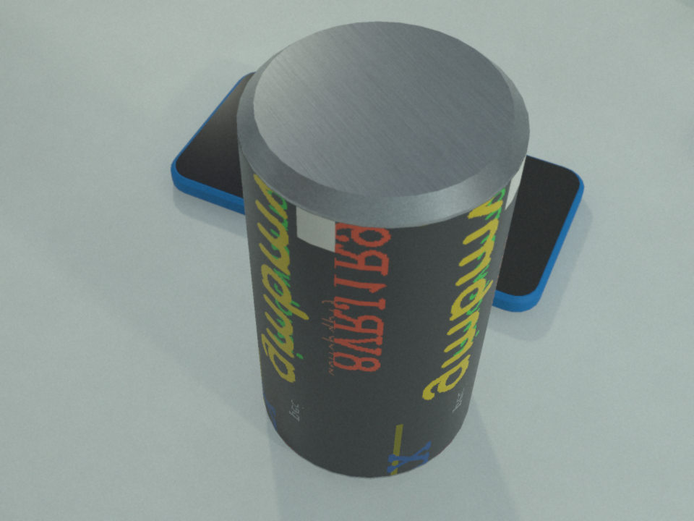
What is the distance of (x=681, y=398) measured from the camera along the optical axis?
30.5 cm

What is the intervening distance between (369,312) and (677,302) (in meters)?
0.158

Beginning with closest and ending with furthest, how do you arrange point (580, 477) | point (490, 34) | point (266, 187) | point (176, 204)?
point (266, 187)
point (580, 477)
point (176, 204)
point (490, 34)

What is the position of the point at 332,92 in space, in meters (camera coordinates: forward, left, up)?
(0.212, 0.003, 0.038)

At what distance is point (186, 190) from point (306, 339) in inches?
5.48

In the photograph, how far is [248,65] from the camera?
1.333 ft

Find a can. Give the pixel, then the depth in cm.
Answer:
[376,236], 19.6 cm

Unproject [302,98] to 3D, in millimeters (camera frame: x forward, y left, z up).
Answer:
(211, 10, 36)

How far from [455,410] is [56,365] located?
13.2 centimetres

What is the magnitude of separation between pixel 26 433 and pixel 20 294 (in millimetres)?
56

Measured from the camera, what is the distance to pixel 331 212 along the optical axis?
194 millimetres

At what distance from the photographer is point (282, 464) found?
0.945 ft

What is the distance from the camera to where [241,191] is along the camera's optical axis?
0.348 meters

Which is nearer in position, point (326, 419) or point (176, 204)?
point (326, 419)

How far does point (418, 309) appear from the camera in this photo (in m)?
0.217

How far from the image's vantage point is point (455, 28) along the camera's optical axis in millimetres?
425

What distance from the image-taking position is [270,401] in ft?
0.921

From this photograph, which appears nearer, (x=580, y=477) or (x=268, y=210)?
(x=268, y=210)
